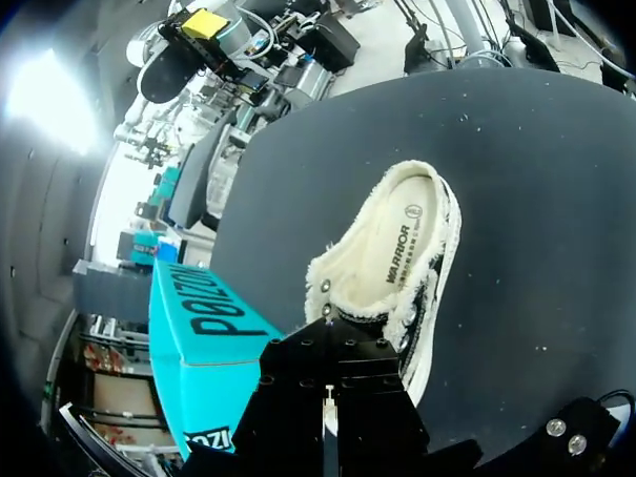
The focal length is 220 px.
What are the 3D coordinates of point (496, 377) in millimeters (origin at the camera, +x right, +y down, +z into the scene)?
(145, 115, 110)

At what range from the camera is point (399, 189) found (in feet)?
0.594

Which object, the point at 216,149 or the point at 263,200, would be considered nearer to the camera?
the point at 263,200

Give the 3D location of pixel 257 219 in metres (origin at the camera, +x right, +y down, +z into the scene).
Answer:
(-0.117, -0.037, 0.414)

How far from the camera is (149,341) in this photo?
412 mm

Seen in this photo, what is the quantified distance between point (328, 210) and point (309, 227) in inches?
1.46

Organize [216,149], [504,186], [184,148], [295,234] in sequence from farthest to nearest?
[184,148], [216,149], [295,234], [504,186]

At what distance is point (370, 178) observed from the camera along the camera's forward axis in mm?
253

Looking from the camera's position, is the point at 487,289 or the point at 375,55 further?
the point at 375,55

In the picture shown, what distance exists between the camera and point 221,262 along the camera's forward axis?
0.490 m

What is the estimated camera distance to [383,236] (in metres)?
0.180

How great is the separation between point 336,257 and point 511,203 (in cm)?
16.2

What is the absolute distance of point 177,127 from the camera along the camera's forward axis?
3237mm

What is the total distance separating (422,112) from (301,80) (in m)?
1.780

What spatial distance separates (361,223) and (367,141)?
155 mm

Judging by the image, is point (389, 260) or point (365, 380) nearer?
point (365, 380)

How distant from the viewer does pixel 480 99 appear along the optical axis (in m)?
0.165

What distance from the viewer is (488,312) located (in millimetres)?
135

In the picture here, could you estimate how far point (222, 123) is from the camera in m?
1.070

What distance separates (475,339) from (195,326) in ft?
0.944

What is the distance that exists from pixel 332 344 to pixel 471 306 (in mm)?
136

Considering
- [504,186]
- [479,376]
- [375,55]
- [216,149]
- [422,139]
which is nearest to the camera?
[479,376]

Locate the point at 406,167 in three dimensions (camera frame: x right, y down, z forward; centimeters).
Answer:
(7.4, -6.0, 17.0)
